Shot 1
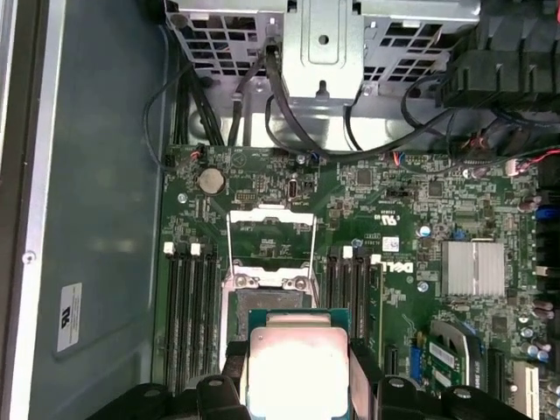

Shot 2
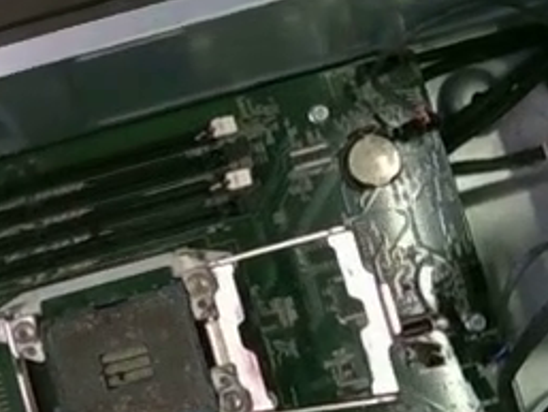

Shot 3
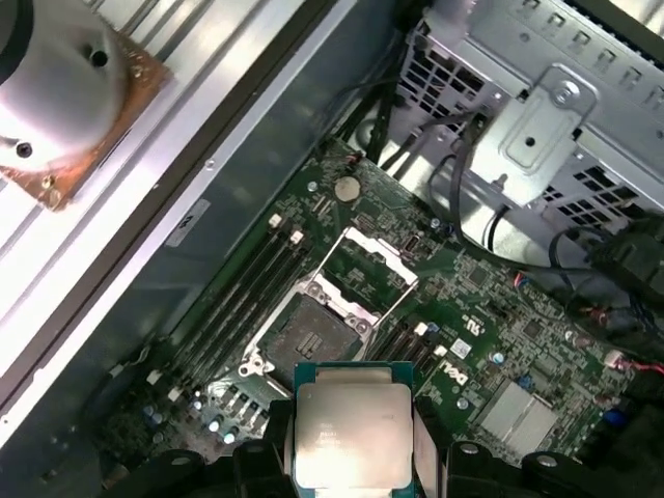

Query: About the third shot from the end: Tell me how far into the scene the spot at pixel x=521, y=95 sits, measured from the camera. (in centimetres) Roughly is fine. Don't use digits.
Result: twenty-one centimetres
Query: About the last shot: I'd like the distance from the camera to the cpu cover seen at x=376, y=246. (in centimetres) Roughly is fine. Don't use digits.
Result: thirty-two centimetres
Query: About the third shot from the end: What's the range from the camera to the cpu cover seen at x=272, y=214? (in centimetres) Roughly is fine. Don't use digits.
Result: twenty-four centimetres
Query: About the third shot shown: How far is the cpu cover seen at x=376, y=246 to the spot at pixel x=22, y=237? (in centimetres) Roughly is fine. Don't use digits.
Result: thirty centimetres
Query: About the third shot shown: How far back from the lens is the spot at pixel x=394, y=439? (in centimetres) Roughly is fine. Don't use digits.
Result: fifteen centimetres
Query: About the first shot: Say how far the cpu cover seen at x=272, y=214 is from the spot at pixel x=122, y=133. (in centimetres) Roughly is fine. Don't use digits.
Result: eleven centimetres
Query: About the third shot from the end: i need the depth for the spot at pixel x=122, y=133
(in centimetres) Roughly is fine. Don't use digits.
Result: twenty-one centimetres
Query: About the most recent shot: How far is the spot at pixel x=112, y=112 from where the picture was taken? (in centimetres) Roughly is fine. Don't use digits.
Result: thirty-four centimetres
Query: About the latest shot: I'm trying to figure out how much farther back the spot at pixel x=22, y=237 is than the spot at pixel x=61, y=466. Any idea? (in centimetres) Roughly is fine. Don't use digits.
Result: eleven centimetres
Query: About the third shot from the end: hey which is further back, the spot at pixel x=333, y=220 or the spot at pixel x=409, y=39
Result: the spot at pixel x=333, y=220
